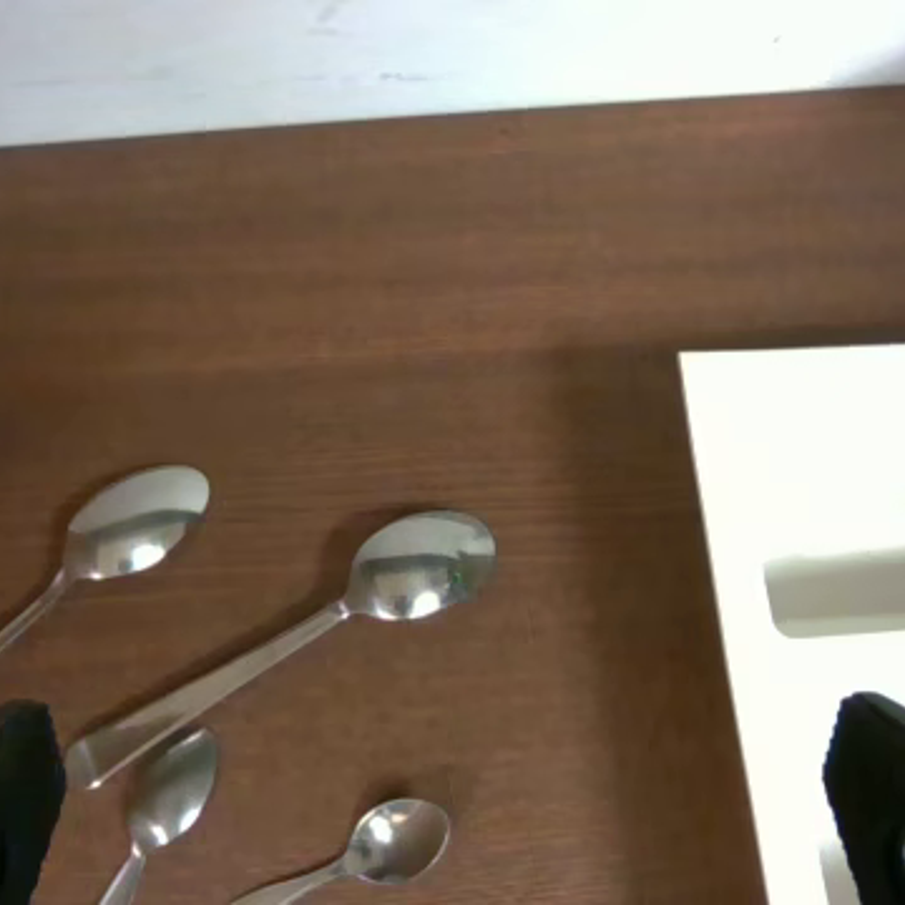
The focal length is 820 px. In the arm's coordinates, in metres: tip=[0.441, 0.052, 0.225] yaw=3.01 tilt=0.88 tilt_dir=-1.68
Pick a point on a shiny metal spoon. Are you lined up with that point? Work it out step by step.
Shiny metal spoon: at (131, 524)
Where the gripper would land if it went straight down: (461, 794)
Error right in the image ≈ -0.138 m
Error up in the image ≈ 0.103 m
Image right, in the arm's axes = (cos(yaw), sin(yaw)) = (cos(3.01), sin(3.01)) = (-0.991, 0.131)
Image up, in the arm's axes = (-sin(yaw), cos(yaw)) = (-0.131, -0.991)
Move = error right × image right + error up × image up = -0.138 × (-0.991, 0.131) + 0.103 × (-0.131, -0.991) = (0.123, -0.120) m
New position = tip + move = (0.441, 0.052) + (0.123, -0.120) = (0.564, -0.068) m
Distance to move = √(0.123² + (-0.120)²) = 0.172 m
Lined up (within 0.02 m)? 0.172 ≥ 0.02, so no
